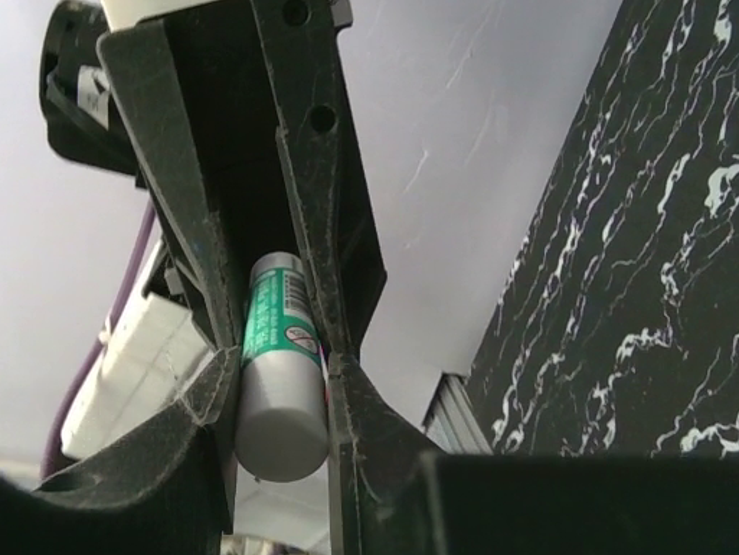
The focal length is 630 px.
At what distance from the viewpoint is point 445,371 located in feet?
2.952

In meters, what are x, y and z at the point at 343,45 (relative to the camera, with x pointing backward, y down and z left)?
(-0.707, -0.261, 0.030)

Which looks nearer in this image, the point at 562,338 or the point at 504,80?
the point at 562,338

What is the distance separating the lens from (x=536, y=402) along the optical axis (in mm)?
674

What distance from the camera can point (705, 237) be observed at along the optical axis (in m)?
0.502

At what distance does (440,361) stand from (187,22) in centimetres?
74.6

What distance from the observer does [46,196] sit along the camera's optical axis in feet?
2.372

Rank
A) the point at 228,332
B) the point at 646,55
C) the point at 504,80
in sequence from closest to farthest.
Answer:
the point at 228,332
the point at 646,55
the point at 504,80

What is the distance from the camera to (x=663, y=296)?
0.532m

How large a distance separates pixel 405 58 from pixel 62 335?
21.96 inches

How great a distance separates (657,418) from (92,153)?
0.451 meters

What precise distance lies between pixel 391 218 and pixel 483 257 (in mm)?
137

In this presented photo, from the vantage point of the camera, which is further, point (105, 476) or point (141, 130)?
point (141, 130)

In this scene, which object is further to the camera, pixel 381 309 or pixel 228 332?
pixel 381 309

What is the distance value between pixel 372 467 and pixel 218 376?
0.052 meters

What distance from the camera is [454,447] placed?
834mm

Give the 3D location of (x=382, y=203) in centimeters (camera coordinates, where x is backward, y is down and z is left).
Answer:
(-78.8, -9.2, -1.5)

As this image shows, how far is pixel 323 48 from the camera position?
182 mm

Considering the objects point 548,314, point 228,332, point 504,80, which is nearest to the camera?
point 228,332

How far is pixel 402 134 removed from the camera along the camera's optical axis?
0.757m

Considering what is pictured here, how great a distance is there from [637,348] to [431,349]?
0.366 metres

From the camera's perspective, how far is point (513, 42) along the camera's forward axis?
2.408ft

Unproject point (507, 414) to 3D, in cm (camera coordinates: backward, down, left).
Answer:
(-72.4, 15.6, -15.7)
